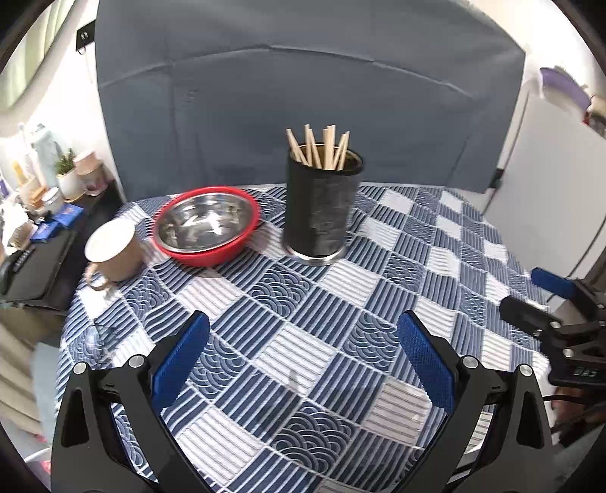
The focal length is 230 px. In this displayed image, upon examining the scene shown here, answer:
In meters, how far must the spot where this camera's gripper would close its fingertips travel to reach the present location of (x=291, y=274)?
0.222

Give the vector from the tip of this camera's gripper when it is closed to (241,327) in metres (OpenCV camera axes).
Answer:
(-0.078, 0.069, 0.153)

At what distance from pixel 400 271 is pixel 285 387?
266 millimetres

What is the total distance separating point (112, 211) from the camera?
0.411m

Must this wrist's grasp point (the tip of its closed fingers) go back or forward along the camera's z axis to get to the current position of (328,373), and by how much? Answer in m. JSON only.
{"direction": "forward", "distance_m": 0.117}

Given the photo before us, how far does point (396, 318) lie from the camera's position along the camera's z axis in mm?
308

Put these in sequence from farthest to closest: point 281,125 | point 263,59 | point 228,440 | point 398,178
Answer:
point 398,178
point 281,125
point 263,59
point 228,440

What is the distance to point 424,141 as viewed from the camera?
506 millimetres

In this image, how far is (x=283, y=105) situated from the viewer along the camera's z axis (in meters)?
0.402

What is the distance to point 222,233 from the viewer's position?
38.3 cm

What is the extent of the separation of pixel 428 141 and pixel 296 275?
0.495 metres

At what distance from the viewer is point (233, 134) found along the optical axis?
1.397ft

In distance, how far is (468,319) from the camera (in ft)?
1.000

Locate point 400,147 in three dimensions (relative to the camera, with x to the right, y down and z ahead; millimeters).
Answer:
(249, -252, 512)

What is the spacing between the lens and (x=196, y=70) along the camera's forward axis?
1.017 ft

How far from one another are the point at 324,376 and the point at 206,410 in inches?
5.69

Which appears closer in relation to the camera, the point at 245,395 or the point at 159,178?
the point at 245,395

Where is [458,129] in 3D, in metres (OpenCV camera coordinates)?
(0.440, -0.331, 0.482)

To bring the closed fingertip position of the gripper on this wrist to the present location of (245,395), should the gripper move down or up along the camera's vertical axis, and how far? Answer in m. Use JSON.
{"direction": "down", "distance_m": 0.132}

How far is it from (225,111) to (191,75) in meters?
0.108

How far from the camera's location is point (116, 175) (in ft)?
1.347

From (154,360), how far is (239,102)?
455mm

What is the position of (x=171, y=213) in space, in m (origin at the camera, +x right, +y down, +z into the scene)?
(-0.228, -0.059, 0.359)

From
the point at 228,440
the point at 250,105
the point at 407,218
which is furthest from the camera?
the point at 407,218

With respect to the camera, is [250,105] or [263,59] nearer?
[263,59]

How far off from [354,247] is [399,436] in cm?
31.5

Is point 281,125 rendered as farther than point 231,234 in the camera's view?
Yes
